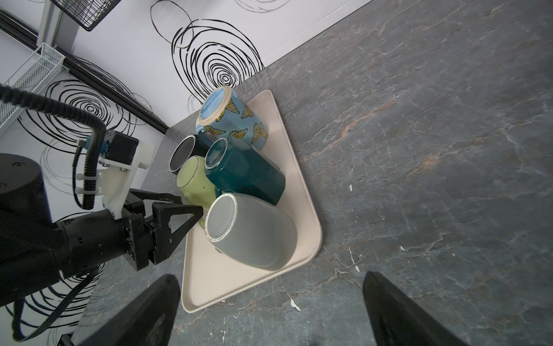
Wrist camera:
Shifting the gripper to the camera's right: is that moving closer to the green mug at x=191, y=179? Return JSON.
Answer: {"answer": "no"}
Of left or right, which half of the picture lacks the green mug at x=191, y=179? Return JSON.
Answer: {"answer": "right"}
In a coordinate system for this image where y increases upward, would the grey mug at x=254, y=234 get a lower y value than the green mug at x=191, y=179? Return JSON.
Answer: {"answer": "yes"}
